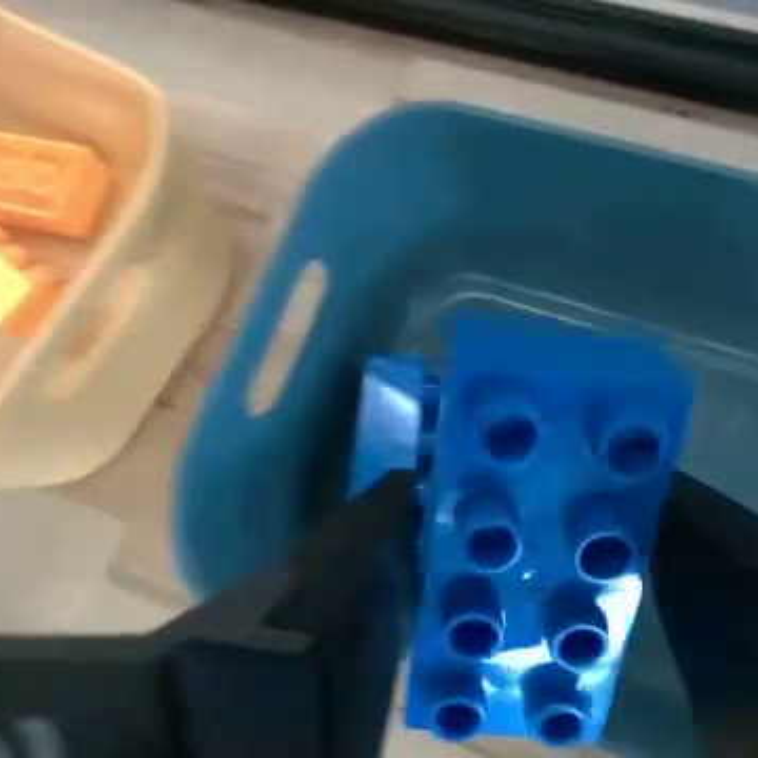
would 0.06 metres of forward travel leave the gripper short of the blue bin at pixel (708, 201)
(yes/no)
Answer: Yes.
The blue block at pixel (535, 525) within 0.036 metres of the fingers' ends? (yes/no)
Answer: Yes.
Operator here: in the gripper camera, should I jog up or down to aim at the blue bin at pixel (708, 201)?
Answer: Up.
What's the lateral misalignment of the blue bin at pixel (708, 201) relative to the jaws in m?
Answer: Right: 0.055 metres.
